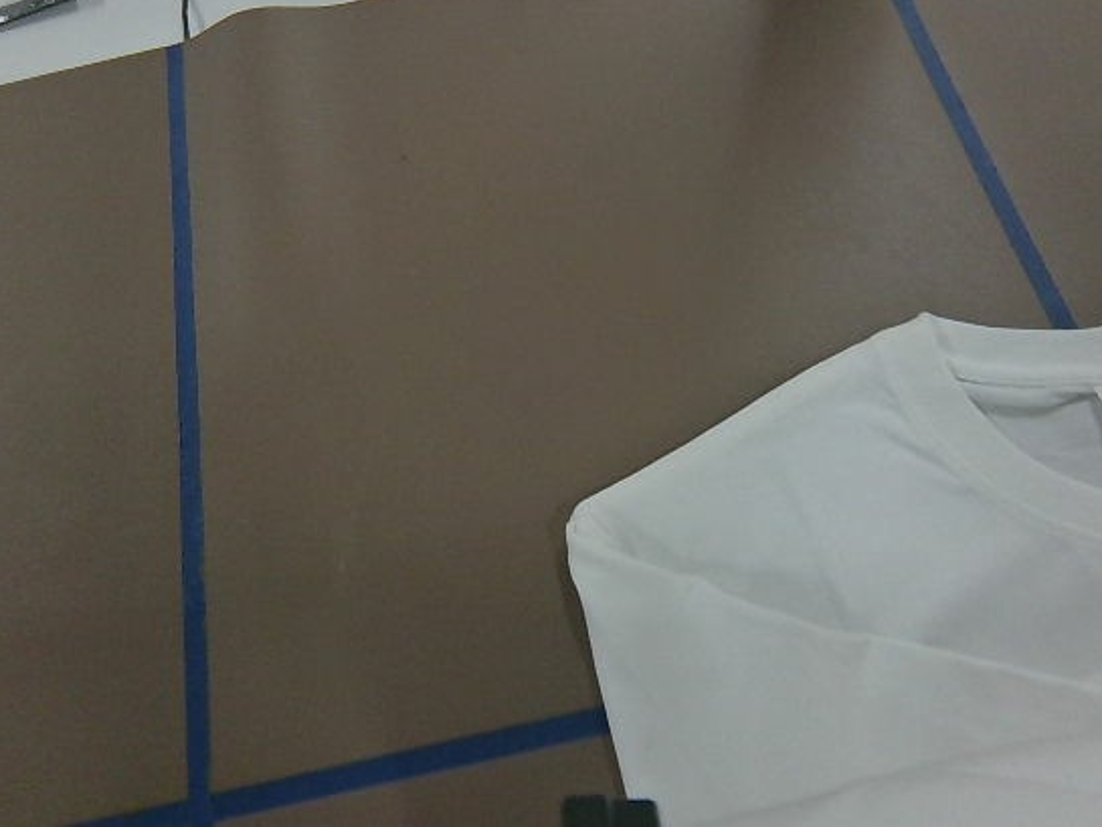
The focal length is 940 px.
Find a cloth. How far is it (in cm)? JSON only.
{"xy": [914, 565], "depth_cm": 37.8}
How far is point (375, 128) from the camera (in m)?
0.501
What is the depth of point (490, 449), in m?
0.419
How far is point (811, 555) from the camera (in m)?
0.385
